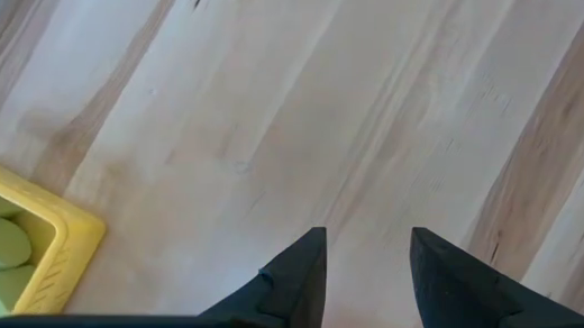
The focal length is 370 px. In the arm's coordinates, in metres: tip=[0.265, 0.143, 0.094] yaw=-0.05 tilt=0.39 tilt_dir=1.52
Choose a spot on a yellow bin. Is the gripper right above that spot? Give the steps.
Yellow bin: at (64, 230)
Spot straight below the gripper: (358, 222)
Gap right in the picture ≈ -0.134 m
Gap up in the picture ≈ 0.000 m
Picture right, in the arm's axes = (cos(yaw), sin(yaw)) = (cos(-0.05), sin(-0.05)) = (0.999, -0.050)
Picture up, in the arm's axes = (-sin(yaw), cos(yaw)) = (0.050, 0.999)
Move = gap right · picture right + gap up · picture up = -0.134 · (0.999, -0.050) + 0.000 · (0.050, 0.999) = (-0.134, 0.007) m
Target = tip + move = (0.265, 0.143) + (-0.134, 0.007) = (0.131, 0.150) m
Length of the move = √((-0.134)² + 0.007²) = 0.134 m
Lined up (within 0.02 m)? 0.134 ≥ 0.02, so no
